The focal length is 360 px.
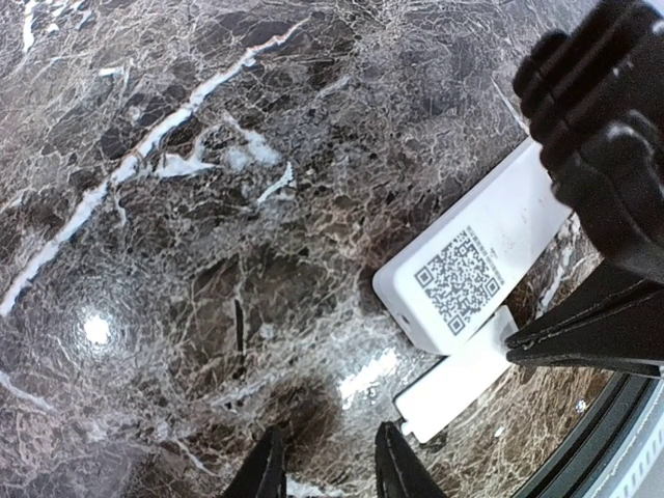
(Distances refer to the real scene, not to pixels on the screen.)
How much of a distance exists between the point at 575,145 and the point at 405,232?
0.332ft

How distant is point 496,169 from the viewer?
13.4 centimetres

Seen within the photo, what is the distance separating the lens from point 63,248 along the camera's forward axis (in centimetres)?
10.3

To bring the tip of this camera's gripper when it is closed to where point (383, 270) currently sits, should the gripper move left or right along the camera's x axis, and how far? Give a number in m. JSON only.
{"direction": "right", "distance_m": 0.017}

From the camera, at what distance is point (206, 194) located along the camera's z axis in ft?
0.383

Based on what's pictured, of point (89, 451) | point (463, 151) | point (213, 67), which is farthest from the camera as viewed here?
point (463, 151)

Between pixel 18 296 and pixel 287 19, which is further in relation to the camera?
pixel 287 19

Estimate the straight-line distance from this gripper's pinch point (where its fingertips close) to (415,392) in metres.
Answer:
0.045

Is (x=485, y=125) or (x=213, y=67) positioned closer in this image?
(x=213, y=67)

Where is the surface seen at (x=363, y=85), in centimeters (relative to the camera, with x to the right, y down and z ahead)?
(1.7, -6.8, 13.6)

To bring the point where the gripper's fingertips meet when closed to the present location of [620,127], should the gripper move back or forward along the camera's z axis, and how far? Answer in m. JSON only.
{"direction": "back", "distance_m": 0.068}

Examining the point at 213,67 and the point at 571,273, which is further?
the point at 571,273

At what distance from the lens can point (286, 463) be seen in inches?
4.35

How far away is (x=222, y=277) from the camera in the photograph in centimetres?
11.5

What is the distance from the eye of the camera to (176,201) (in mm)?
114

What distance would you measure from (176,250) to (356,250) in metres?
0.062

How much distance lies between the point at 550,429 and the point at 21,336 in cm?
23.5

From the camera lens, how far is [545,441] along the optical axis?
13.6 centimetres

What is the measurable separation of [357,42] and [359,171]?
6.3cm

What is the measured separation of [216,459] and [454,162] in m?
0.148

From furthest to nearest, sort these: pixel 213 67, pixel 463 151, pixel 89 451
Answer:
pixel 463 151 > pixel 213 67 > pixel 89 451

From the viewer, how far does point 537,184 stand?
0.413 feet

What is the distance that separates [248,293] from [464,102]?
0.127m

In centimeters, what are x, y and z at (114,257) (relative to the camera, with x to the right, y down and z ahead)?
(-7.1, 0.3, 10.7)

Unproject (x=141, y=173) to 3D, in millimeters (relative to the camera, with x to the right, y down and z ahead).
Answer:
(-64, -27, 112)

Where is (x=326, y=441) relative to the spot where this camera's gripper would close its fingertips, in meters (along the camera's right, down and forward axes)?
(-0.001, 0.014, 0.022)

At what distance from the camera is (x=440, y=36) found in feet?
0.495
